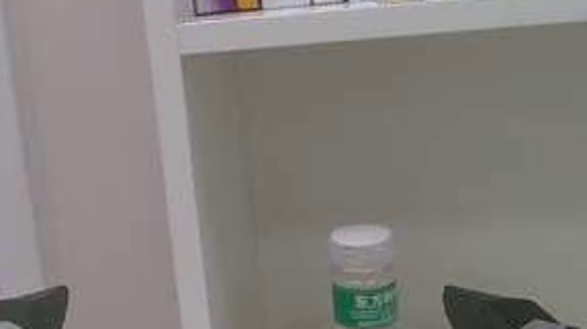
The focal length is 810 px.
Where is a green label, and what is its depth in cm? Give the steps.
Pixel: (365, 309)
Edge pixels: (334, 305), (397, 305)
Size in the image = 397 - 334 = 63 px
Real size: about 3.9 cm
Depth = focal length * real size / size in the image = 810 * 3.9 / 63 = 50.1 cm
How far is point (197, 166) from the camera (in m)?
0.486
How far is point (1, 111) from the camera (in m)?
0.741
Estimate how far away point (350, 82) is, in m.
0.687
